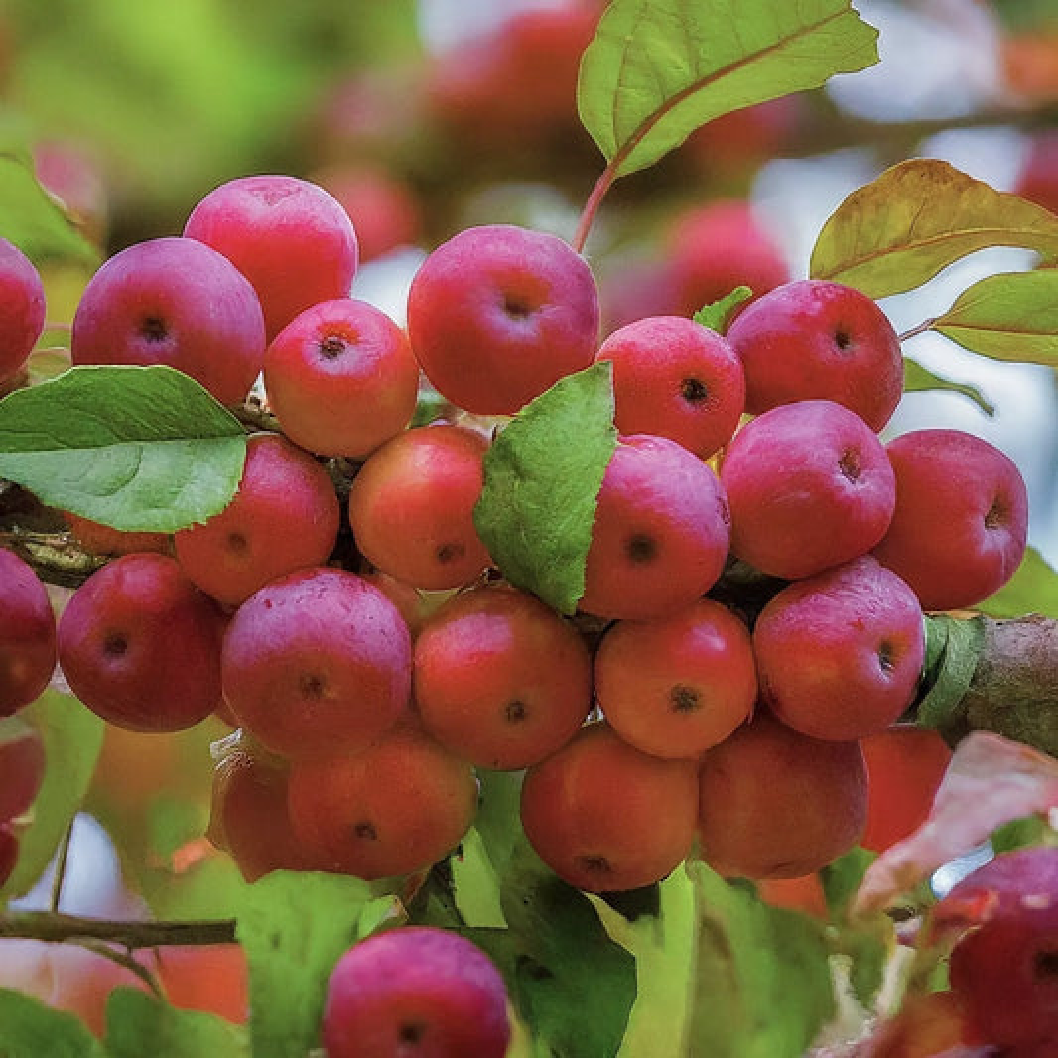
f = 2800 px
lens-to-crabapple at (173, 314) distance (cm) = 39.6
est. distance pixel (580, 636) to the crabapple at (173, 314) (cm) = 7.4
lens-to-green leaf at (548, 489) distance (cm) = 38.2
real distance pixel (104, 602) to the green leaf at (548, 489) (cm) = 6.8
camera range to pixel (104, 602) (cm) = 40.0
